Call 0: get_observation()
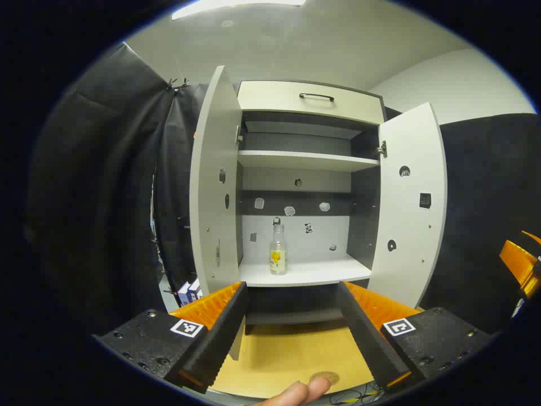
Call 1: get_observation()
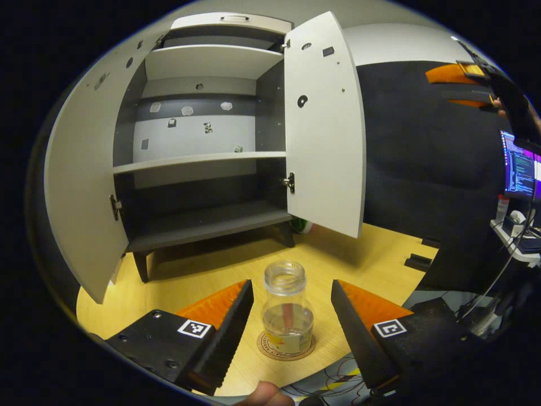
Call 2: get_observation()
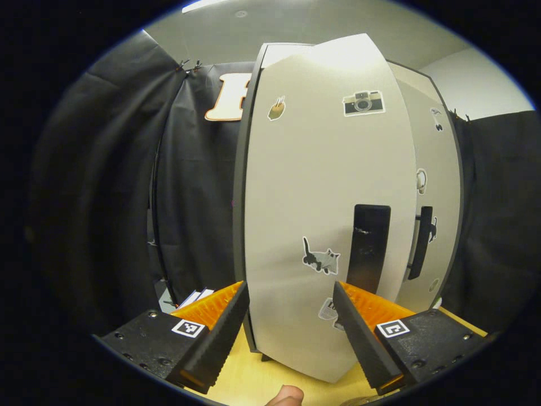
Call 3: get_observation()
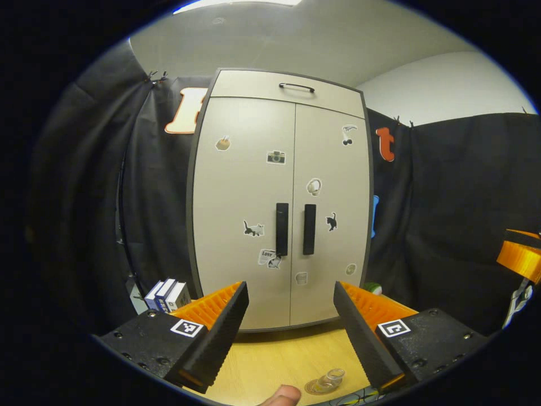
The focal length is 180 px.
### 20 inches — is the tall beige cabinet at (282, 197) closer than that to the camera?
yes

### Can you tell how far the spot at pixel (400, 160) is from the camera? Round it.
approx. 34 inches

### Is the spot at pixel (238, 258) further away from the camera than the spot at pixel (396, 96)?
no

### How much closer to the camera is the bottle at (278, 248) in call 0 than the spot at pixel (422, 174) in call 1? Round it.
12 inches

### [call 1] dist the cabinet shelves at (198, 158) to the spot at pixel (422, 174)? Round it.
approx. 49 inches

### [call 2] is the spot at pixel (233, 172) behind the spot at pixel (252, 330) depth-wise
yes

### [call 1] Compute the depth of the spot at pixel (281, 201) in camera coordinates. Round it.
approx. 22 inches

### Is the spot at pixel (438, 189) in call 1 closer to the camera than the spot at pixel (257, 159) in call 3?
no

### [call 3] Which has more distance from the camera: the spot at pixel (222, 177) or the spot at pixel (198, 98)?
the spot at pixel (198, 98)

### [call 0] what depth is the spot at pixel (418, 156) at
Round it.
approx. 12 inches

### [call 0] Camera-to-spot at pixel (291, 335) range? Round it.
approx. 22 inches

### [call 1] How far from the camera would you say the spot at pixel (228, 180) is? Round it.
approx. 26 inches

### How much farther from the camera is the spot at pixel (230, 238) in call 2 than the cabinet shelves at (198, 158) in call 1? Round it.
11 inches

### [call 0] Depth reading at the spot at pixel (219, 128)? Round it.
approx. 12 inches

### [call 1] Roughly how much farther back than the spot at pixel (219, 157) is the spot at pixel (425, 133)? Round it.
approx. 18 inches

